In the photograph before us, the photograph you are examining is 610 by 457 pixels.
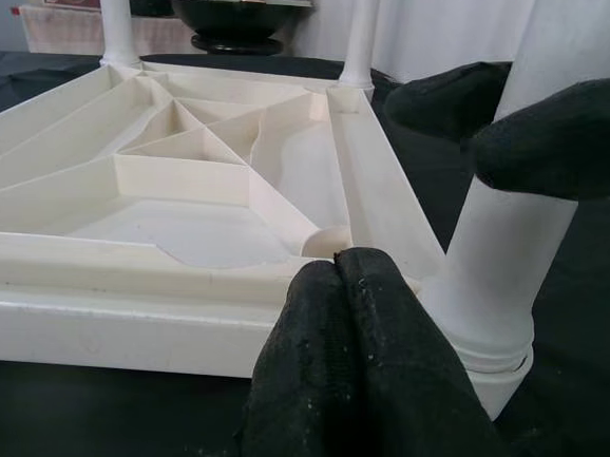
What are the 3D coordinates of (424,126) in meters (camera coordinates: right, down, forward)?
(0.043, -0.036, 0.154)

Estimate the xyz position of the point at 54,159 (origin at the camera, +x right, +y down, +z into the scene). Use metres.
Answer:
(-0.165, -0.045, 0.287)

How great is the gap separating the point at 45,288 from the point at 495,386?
7.17 inches

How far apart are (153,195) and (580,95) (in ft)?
0.77

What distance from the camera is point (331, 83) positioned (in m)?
0.53

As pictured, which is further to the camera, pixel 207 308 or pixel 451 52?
pixel 451 52

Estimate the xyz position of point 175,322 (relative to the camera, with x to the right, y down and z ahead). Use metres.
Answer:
(-0.049, 0.036, 0.165)

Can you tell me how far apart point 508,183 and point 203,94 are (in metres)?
0.43

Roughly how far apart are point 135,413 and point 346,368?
0.428 feet

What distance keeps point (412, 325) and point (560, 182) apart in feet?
0.20

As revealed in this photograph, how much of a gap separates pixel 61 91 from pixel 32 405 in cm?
29.7

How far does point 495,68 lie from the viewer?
0.14 m

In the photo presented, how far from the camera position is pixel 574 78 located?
4.72 inches

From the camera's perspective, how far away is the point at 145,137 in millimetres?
343

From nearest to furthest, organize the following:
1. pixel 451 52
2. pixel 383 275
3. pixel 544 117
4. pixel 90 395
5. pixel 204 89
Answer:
pixel 383 275 → pixel 544 117 → pixel 90 395 → pixel 204 89 → pixel 451 52

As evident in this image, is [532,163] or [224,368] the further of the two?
[224,368]

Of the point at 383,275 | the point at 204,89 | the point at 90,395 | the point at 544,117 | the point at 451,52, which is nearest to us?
the point at 383,275

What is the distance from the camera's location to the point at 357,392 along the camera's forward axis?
0.197 ft

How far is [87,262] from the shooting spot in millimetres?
172

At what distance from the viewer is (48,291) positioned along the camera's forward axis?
0.17m

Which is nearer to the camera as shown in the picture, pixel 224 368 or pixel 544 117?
pixel 544 117

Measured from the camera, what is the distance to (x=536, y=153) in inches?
3.79

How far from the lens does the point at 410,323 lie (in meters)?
0.07
